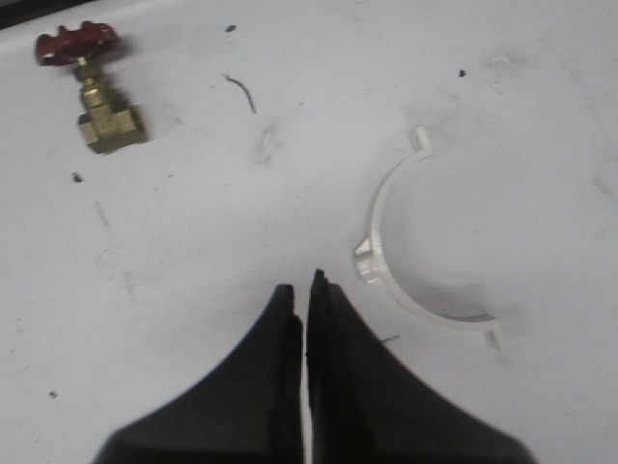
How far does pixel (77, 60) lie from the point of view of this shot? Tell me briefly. Pixel (77, 60) sits 30.0 centimeters from the camera.
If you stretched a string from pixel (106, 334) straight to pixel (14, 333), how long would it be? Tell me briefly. Pixel (14, 333) lies at a distance from pixel (106, 334) of about 5.9 centimeters.
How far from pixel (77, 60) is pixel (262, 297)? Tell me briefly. Measured point to point, pixel (262, 297) and pixel (77, 60) are 19.0 centimeters apart.
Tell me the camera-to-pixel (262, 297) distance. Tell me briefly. The depth of pixel (262, 297) is 31.3 centimeters.
